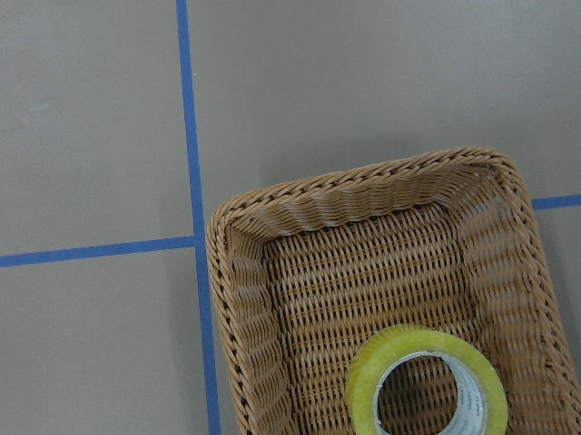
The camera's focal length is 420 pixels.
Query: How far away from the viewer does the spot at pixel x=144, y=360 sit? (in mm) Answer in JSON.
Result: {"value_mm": 368}
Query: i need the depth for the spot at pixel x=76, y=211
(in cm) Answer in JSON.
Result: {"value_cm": 38.6}
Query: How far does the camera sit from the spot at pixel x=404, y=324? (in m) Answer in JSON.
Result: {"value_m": 0.353}
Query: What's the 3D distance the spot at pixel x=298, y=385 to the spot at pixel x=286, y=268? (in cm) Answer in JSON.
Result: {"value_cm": 9.8}
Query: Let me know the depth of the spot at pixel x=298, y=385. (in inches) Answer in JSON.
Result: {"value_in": 14.0}
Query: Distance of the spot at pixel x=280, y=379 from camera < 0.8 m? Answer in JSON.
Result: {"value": true}
